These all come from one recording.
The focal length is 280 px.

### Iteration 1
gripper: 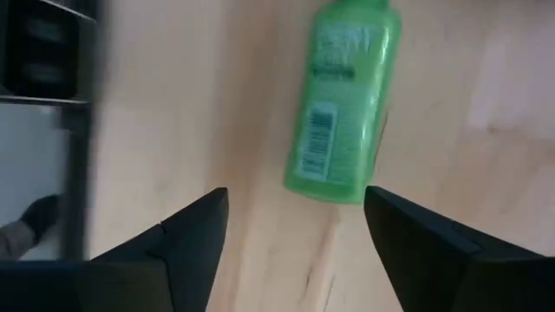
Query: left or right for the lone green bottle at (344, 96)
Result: right

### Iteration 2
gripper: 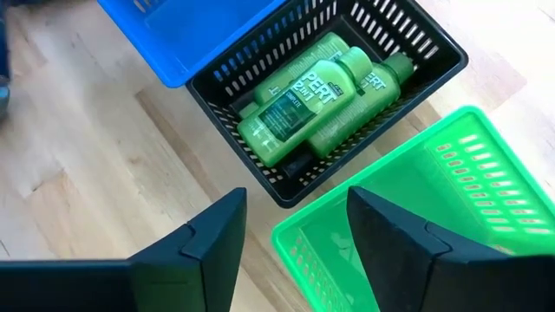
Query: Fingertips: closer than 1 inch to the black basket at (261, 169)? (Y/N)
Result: N

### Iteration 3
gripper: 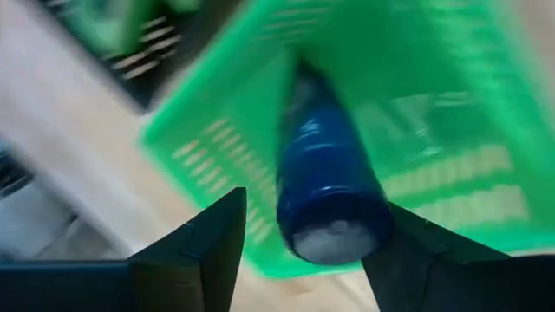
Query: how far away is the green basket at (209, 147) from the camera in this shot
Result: 6.8 inches
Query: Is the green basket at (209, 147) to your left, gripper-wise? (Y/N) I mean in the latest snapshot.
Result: Y
